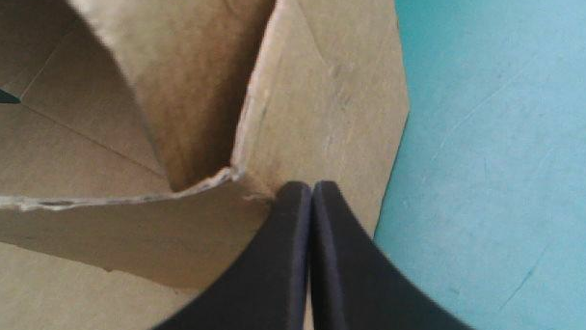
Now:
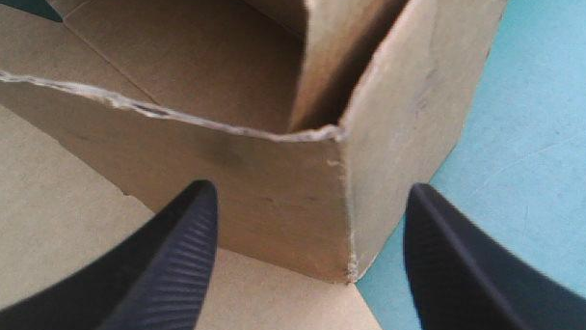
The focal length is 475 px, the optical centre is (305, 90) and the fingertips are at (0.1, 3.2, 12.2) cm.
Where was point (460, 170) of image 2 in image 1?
[417, 140]
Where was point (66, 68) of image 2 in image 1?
[35, 146]
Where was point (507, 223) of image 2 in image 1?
[469, 179]
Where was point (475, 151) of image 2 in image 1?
[427, 117]
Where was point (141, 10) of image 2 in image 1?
[89, 67]
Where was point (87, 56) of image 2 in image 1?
[50, 129]
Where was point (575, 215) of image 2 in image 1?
[531, 153]
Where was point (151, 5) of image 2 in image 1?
[97, 60]
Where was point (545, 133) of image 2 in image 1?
[488, 80]
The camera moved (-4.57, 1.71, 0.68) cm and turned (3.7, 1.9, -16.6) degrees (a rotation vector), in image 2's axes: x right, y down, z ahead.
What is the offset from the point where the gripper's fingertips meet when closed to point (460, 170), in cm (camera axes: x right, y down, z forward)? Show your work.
Same point in image 1: (417, 140)
Lens distortion: small
Without the rotation = (417, 140) rotated by (-3.7, -1.9, 16.6) degrees = (378, 198)
Disparity in x = 378 - 460 = -82 px
Pixels from centre = 378 - 305 = 73 px
Depth = (focal length * move right - pixels from centre * move ahead) / disparity = (475 * (-4.57) - 73 * 0.68) / (-82) = (-2170.75 - 49.64) / (-82) = -2220.39 / (-82) = 27.1 cm
Right of the camera = (x - centre x) * depth / focal length = (460 - 305) * 27.1 / 475 = 8.8 cm
Down from the camera = (y - centre y) * depth / focal length = (170 - 90) * 27.1 / 475 = 4.6 cm
Offset = (right, down, depth) - fingertips = (8.8, 4.6, 27.1) - (0.1, 3.2, 12.2) = (8.7, 1.4, 14.9) cm
Between the fingers? no
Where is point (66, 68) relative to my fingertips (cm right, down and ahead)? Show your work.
Same point in image 1: (35, 146)
Lens distortion: small
Without the rotation = (35, 146) rotated by (-3.7, -1.9, 16.6) degrees = (3, 94)
Disparity in x = 3 - 66 = -63 px
Pixels from centre = 3 - 305 = -302 px
Depth = (focal length * move right - pixels from centre * move ahead) / disparity = (475 * (-4.57) - (-302) * 0.68) / (-63) = (-2170.75 - (-205.36)) / (-63) = -1965.39 / (-63) = 31.2 cm
Right of the camera ≈ -15.5 cm
Down from the camera ≈ -1.5 cm
Offset = (right, down, depth) - fingertips = (-15.5, -1.5, 31.2) - (0.1, 3.2, 12.2) = (-15.6, -4.7, 19.0) cm
Between the fingers? no
